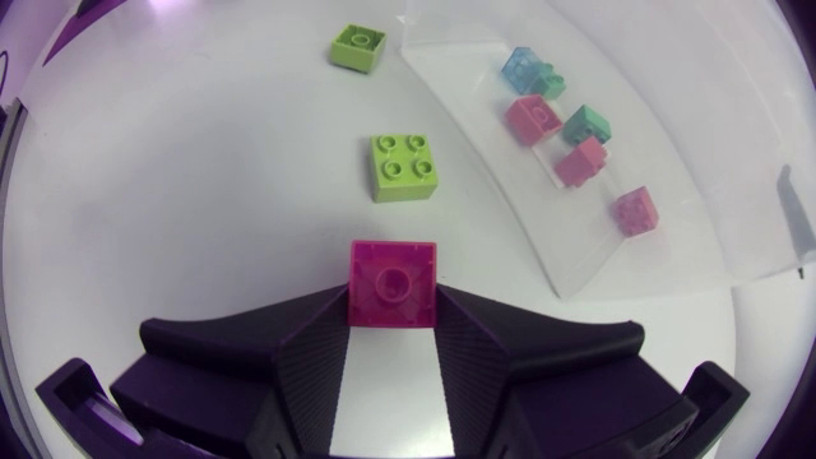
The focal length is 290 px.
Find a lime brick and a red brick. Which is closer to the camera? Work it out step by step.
Lime brick: at (404, 166), depth ≈ 14.6 cm
Red brick: at (392, 283), depth ≈ 10.4 cm
Compare the depths: 10.4 < 14.6
Closer: red brick
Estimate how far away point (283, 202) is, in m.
0.15
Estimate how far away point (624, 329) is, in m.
0.04
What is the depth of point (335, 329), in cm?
7.8
